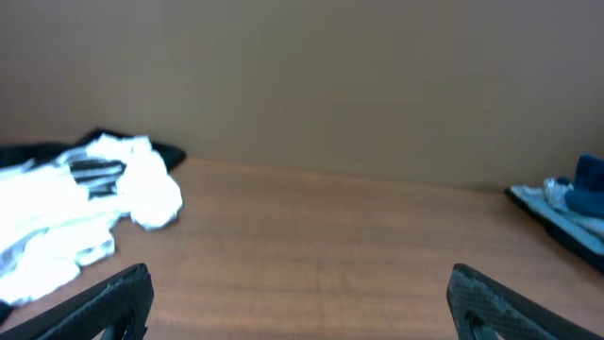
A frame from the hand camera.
What's the forward offset of the white cloth located at 58,225 from the fingertips along the tool axis?
A) 146 mm
B) 71 mm
C) 209 mm
D) 102 mm
C
Give me the side offset to the white cloth located at 58,225, measured from the fingertips.
A) left by 277 mm
B) right by 277 mm
A
